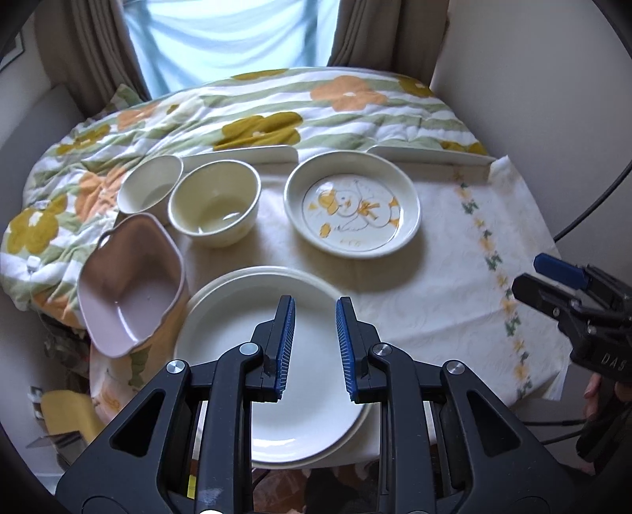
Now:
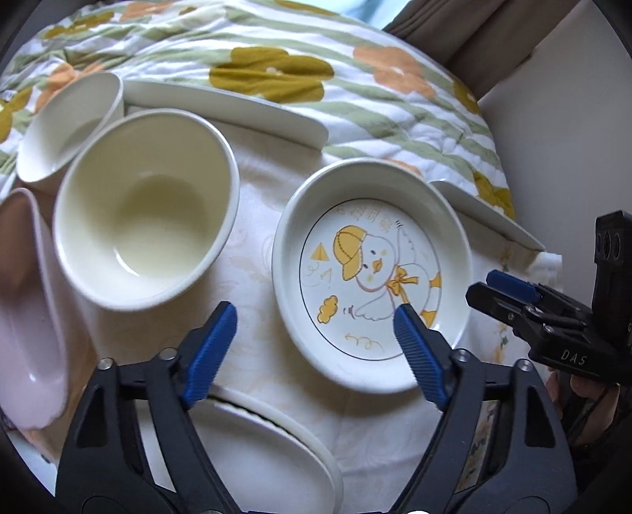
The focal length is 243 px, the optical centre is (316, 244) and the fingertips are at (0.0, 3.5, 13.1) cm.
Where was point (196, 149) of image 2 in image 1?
[236, 176]
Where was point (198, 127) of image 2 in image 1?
[236, 165]
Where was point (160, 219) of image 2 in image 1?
[221, 216]
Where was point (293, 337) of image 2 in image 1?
[312, 244]
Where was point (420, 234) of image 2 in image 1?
[373, 182]
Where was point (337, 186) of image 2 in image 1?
[309, 173]
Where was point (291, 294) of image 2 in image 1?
[301, 225]
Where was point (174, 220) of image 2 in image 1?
[232, 214]
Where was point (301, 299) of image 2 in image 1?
[308, 229]
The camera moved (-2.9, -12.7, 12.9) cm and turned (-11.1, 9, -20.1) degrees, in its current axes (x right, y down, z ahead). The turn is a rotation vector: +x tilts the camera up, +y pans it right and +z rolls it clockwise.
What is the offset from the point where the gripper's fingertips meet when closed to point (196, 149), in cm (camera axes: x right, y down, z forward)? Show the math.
Same point in image 1: (236, 176)
Lens distortion: noticeable, but triangulation still works here
With the camera's turn undone = (236, 176) rotated by (11.1, -9, 20.1) degrees = (225, 81)
Disparity in y = 81 - 149 = -68 px
Pixels from centre = 81 - 244 = -163 px
Depth = (focal length · move down - pixels from centre · move ahead) / disparity = (243 · (-12.7) - (-163) · 12.9) / (-68) = (-3086.1 - (-2102.7)) / (-68) = -983.4 / (-68) = 14.5 cm
Right of the camera ≈ -8.3 cm
Down from the camera ≈ -6.6 cm
From the fingertips = (right, down, depth) - fingertips = (-8.3, -6.6, 14.5) - (0.0, 3.5, 13.1) = (-8.3, -10.1, 1.4) cm
Would closing now pinch that exact spot? no
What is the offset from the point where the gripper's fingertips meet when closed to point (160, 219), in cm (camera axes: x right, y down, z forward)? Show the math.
Same point in image 1: (221, 216)
Lens distortion: noticeable, but triangulation still works here
With the camera's turn undone = (221, 216) rotated by (11.1, -9, 20.1) degrees = (194, 120)
Disparity in y = 120 - 219 = -99 px
Pixels from centre = 120 - 244 = -124 px
Depth = (focal length · move down - pixels from centre · move ahead) / disparity = (243 · (-12.7) - (-124) · 12.9) / (-99) = (-3086.1 - (-1599.6)) / (-99) = -1486.5 / (-99) = 15.0 cm
Right of the camera ≈ -11.4 cm
Down from the camera ≈ -1.8 cm
From the fingertips = (right, down, depth) - fingertips = (-11.4, -1.8, 15.0) - (0.0, 3.5, 13.1) = (-11.4, -5.3, 1.9) cm
Would closing now pinch that exact spot? no
